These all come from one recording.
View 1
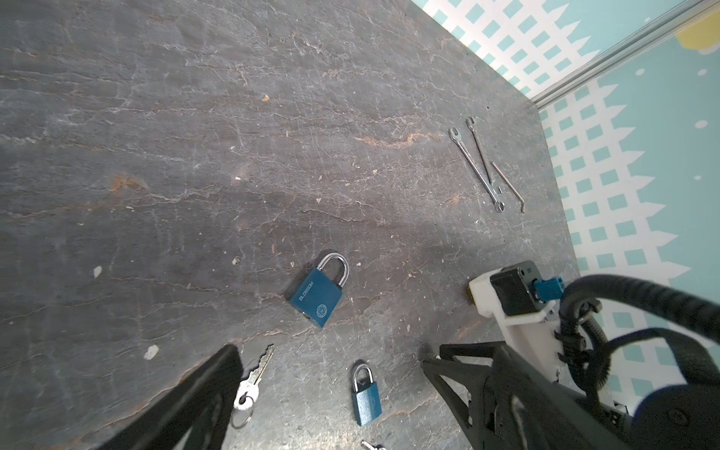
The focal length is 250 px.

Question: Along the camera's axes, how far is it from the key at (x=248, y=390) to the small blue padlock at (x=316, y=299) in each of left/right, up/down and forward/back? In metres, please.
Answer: right by 0.044; up by 0.055; forward by 0.032

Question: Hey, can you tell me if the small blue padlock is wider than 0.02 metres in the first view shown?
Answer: yes

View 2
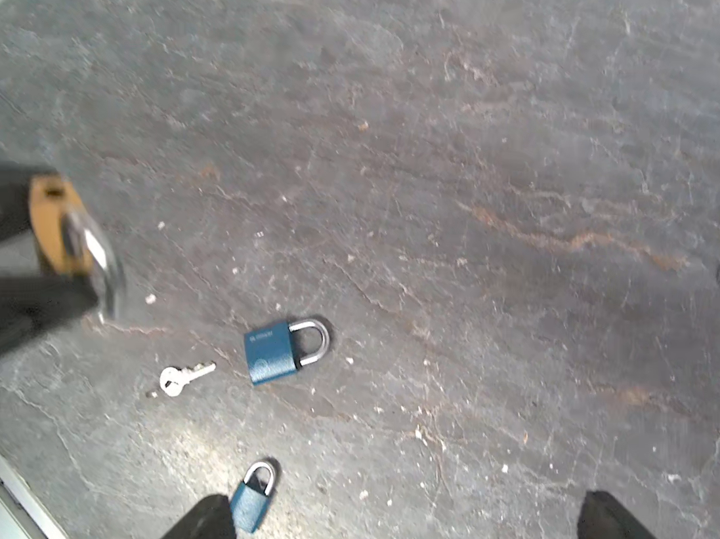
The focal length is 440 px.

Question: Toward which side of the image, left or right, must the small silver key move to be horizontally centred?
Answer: right

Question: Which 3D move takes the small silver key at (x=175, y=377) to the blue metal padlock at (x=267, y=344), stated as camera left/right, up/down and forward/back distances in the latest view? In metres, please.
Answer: right by 0.074; up by 0.025; back by 0.011

